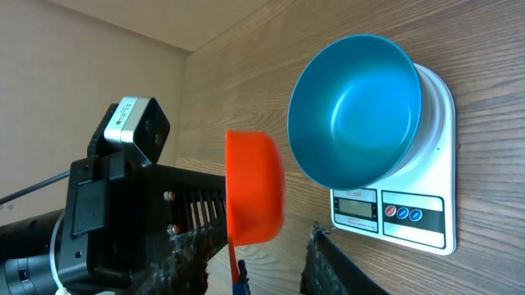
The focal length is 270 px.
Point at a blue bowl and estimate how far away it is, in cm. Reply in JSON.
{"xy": [354, 111], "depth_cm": 34.6}
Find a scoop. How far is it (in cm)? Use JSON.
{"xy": [254, 162], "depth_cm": 12.9}
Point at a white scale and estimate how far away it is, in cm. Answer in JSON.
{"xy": [399, 211], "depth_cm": 30.9}
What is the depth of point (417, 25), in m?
0.331
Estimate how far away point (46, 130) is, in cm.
76.5
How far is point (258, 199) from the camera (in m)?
0.125
